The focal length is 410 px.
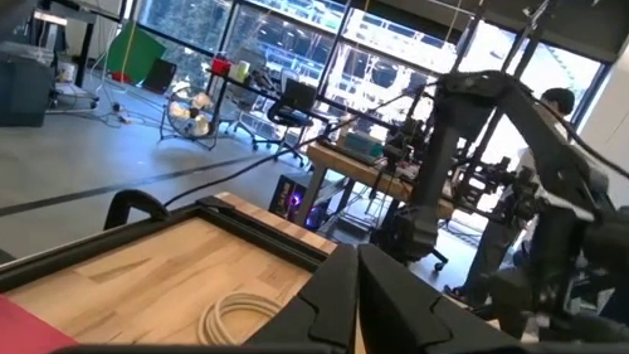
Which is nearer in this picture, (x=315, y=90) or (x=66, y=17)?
(x=66, y=17)

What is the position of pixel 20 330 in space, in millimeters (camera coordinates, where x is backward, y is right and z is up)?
(-337, -247, -129)

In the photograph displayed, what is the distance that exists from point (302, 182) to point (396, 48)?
2.53 meters

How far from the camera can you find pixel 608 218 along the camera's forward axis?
0.44 m

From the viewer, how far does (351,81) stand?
4.71 meters

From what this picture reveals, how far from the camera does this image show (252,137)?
4987mm

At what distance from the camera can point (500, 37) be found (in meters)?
4.39

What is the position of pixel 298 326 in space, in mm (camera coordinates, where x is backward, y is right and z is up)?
(-62, -2, -23)

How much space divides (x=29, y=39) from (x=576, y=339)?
4.23 metres

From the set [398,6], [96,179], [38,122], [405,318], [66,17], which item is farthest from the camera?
[398,6]

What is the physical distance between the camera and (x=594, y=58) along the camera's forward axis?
4130mm

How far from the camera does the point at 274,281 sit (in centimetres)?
66.9

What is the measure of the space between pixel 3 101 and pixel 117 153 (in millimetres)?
844

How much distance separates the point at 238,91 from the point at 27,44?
6.882ft

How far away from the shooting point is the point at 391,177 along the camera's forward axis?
206.0cm

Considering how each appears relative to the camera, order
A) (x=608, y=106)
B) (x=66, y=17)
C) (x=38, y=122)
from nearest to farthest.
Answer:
(x=38, y=122)
(x=66, y=17)
(x=608, y=106)

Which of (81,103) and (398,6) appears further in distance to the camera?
(398,6)

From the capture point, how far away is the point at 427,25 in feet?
14.90

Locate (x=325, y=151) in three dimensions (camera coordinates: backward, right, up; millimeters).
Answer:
(-2102, 56, 127)

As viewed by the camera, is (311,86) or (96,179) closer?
(96,179)

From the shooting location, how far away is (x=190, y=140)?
4.59 metres

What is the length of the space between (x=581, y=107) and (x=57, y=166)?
480.1 cm

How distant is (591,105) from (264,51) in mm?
3586
